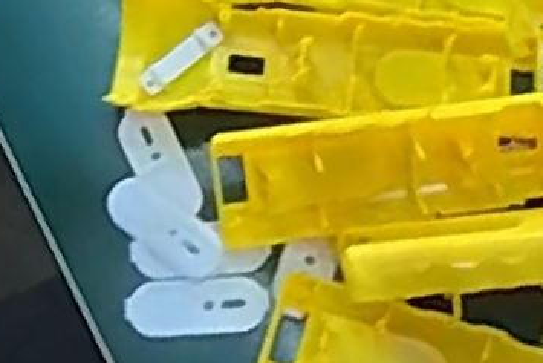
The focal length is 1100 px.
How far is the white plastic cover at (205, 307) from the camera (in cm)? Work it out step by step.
Edges: (124, 313), (268, 302)
True size ≈ 5.3 cm
Size in pixels = √((268 − 124)² + (313 − 302)²) = 144 px
Depth = focal length × true size / size in pixels = 1100 × 5.3 / 144 = 40.5 cm
